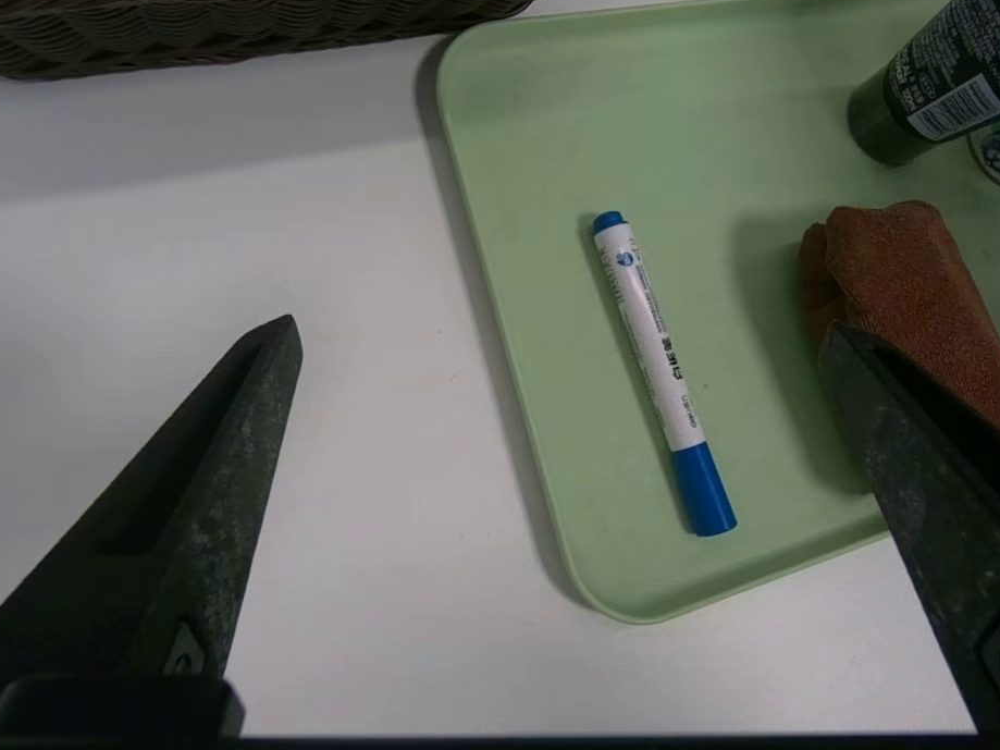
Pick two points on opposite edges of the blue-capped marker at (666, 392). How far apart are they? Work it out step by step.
Actual size ≈ 14.3 cm
Edge pixels: (603, 213), (717, 533)
Size in pixels = √((717 − 603)² + (533 − 213)²) = 340 px
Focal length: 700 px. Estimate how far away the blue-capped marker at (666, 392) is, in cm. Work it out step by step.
Distance from the camera = focal length × actual size ÷ size in pixels = 700 × 14.3 ÷ 340 = 29.4 cm
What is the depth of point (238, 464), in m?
0.094
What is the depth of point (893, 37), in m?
0.381
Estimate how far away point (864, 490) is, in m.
0.324
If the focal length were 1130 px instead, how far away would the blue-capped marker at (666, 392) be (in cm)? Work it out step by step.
Distance from the camera = focal length × actual size ÷ size in pixels = 1130 × 14.3 ÷ 340 = 47.5 cm
